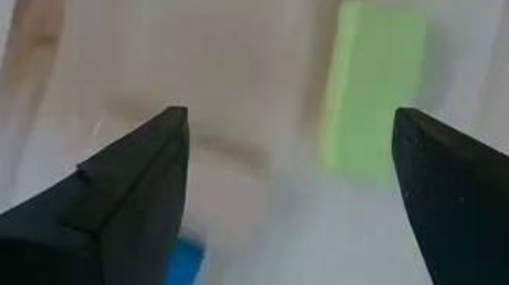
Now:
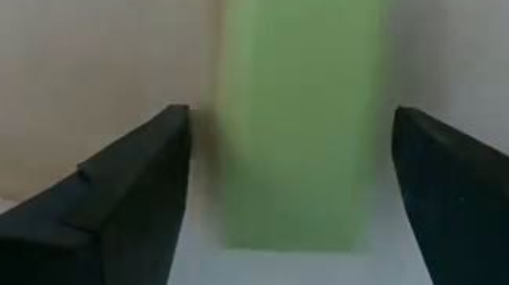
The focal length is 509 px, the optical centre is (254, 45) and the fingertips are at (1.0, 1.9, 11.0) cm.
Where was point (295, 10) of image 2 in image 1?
[374, 45]
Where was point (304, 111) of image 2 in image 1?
[376, 100]
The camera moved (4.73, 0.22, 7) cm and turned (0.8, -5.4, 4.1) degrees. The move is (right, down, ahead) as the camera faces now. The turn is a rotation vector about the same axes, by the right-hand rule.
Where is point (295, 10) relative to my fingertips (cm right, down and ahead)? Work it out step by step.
Same point in image 1: (374, 45)
Lens distortion: small
Without the rotation = (374, 45) rotated by (-0.8, 5.4, -4.1) degrees = (426, 42)
Disparity in x = 426 - 295 = 131 px
Pixels from centre = 426 - 254 = 172 px
Depth = (focal length * move right - pixels from centre * move ahead) / disparity = (509 * 4.73 - 172 * 7) / 131 = (2407.57 - 1204) / 131 = 1203.57 / 131 = 9.2 cm
Right of the camera = (x - centre x) * depth / focal length = (295 - 254) * 9.2 / 509 = 0.7 cm
Down from the camera = (y - centre y) * depth / focal length = (10 - 45) * 9.2 / 509 = -0.6 cm
Offset = (right, down, depth) - fingertips = (0.7, -0.6, 9.2) - (1.0, 1.9, 11.0) = (-0.3, -2.5, -1.8) cm
Is that point where the fingertips would close? no
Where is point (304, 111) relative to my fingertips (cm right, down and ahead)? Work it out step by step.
Same point in image 1: (376, 100)
Lens distortion: small
Without the rotation = (376, 100) rotated by (-0.8, 5.4, -4.1) degrees = (432, 98)
Disparity in x = 432 - 304 = 128 px
Pixels from centre = 432 - 254 = 178 px
Depth = (focal length * move right - pixels from centre * move ahead) / disparity = (509 * 4.73 - 178 * 7) / 128 = (2407.57 - 1246) / 128 = 1161.57 / 128 = 9.1 cm
Right of the camera = (x - centre x) * depth / focal length = (304 - 254) * 9.1 / 509 = 0.9 cm
Down from the camera = (y - centre y) * depth / focal length = (111 - 45) * 9.1 / 509 = 1.2 cm
Offset = (right, down, depth) - fingertips = (0.9, 1.2, 9.1) - (1.0, 1.9, 11.0) = (-0.1, -0.7, -1.9) cm
Is that point where the fingertips would close? maybe
